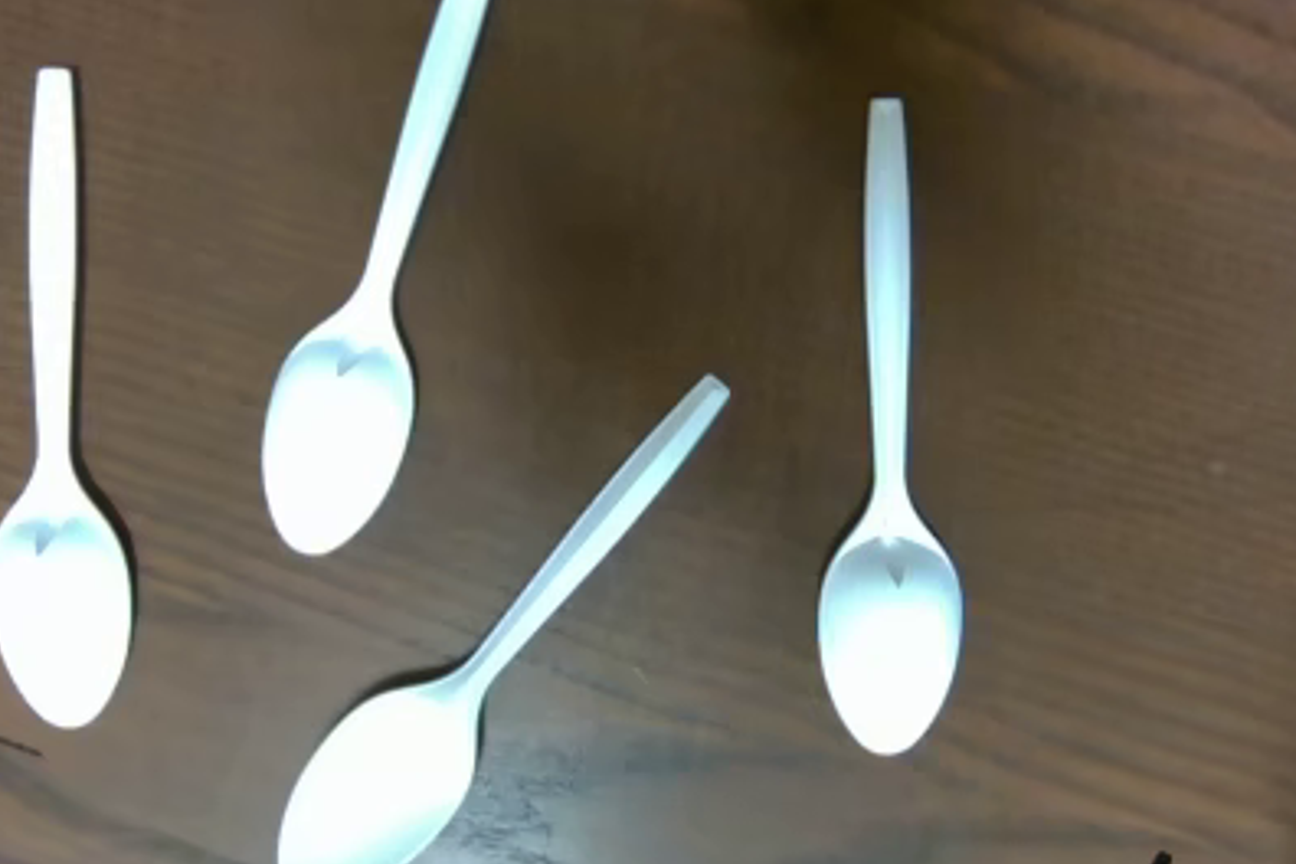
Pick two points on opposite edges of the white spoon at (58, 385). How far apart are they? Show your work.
Actual span ~ 17.0 cm
Edges: (58, 70), (58, 724)
Apparent span = 724 - 70 = 654 px
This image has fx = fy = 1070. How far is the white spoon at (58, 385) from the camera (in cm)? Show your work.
Distance from the camera = focal length * actual span / apparent span = 1070 * 17.0 / 654 = 27.8 cm
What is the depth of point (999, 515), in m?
0.281
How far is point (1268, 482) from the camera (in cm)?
28.1
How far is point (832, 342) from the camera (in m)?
0.278
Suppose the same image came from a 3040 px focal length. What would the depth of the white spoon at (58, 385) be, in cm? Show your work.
Distance from the camera = focal length * actual span / apparent span = 3040 * 17.0 / 654 = 79.0 cm
